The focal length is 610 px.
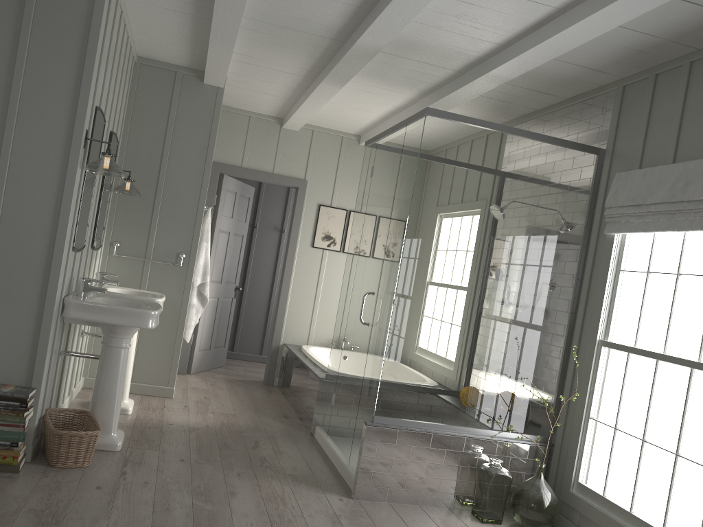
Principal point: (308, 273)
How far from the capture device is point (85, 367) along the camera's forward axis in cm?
503

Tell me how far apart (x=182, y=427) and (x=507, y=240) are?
2.61 metres

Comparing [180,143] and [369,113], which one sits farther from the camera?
[369,113]

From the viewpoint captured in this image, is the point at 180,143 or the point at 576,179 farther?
the point at 180,143

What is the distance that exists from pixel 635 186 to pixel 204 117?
3327 millimetres

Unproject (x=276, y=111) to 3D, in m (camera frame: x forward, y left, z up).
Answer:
(6.07, 0.33, 1.62)

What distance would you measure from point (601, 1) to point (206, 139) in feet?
10.7

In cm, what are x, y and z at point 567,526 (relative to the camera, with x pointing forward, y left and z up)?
(357, -152, -149)

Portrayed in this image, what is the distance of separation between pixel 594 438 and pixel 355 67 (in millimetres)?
2756

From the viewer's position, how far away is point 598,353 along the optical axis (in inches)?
141

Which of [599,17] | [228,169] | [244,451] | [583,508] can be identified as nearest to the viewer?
[599,17]

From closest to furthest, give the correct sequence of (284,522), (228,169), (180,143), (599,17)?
(599,17) < (284,522) < (180,143) < (228,169)

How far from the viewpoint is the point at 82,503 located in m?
2.93

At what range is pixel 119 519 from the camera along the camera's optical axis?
2.83 m

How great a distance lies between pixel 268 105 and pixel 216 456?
11.2 ft

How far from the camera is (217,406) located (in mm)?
5173

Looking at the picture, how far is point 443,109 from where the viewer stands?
469 centimetres

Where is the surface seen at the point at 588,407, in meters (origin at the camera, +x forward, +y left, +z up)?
(3.59, -1.65, -0.80)

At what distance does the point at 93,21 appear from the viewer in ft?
10.7

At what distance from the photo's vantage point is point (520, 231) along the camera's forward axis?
148 inches

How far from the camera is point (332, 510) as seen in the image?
11.0 ft

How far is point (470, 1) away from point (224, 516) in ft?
9.48

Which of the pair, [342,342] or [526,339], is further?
[342,342]
